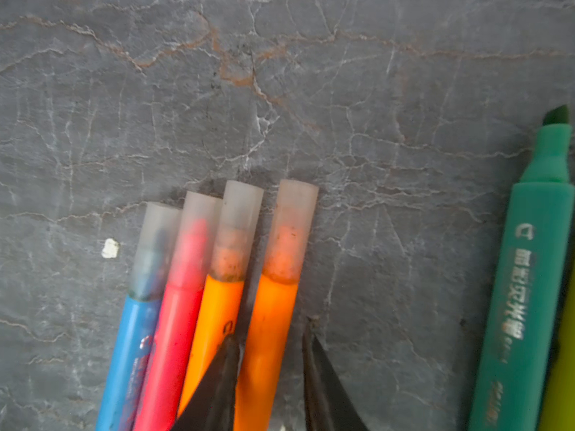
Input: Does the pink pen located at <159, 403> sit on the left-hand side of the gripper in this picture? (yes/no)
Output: Yes.
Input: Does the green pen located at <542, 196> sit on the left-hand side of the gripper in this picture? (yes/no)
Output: No.
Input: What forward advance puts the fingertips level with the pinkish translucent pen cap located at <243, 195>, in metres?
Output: The pinkish translucent pen cap located at <243, 195>: 0.025 m.
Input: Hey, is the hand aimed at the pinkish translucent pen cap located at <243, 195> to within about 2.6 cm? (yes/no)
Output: No.
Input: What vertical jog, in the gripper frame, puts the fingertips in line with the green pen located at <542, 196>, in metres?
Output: For the arm to point straight at the green pen located at <542, 196>, its up/down shift in gripper coordinates is 0.054 m up.
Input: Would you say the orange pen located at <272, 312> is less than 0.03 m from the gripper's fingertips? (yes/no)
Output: Yes.
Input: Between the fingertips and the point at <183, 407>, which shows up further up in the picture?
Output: The fingertips are further up in the picture.
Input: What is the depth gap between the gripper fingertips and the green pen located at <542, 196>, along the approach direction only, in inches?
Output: 0.5 in ahead.
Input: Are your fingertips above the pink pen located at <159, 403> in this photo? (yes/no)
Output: Yes.
